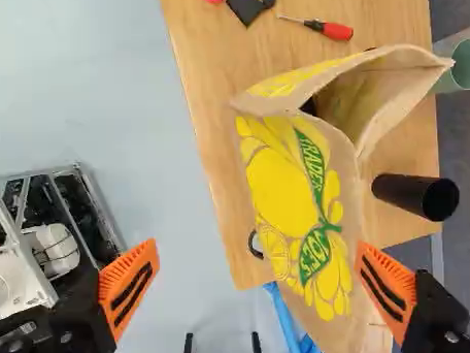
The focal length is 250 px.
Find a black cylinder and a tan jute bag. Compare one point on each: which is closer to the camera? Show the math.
Black cylinder: pixel (442, 193), depth ~ 51.2 cm
Tan jute bag: pixel (302, 162), depth ~ 38.3 cm
Compare the depths: 38.3 < 51.2
Closer to the camera: tan jute bag
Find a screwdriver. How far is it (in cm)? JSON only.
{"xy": [336, 32], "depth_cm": 53.5}
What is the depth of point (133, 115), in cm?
113.9
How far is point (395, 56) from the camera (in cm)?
28.4
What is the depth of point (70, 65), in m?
1.058
